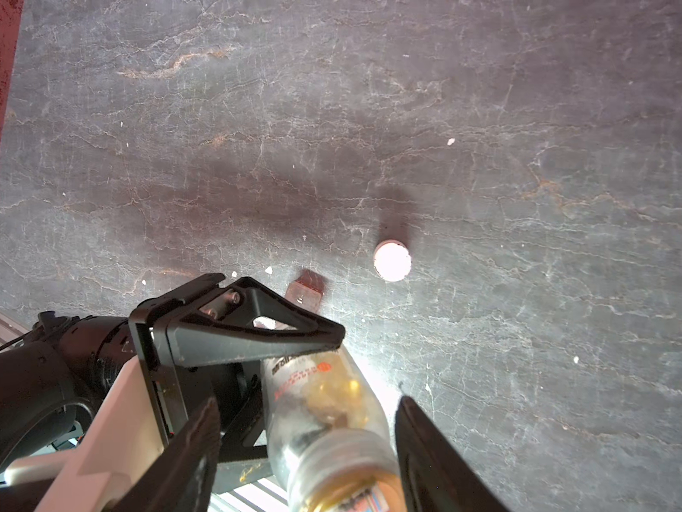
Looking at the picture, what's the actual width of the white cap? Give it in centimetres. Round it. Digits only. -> 3
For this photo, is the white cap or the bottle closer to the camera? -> bottle
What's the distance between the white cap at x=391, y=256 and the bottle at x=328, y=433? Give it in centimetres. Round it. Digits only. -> 18
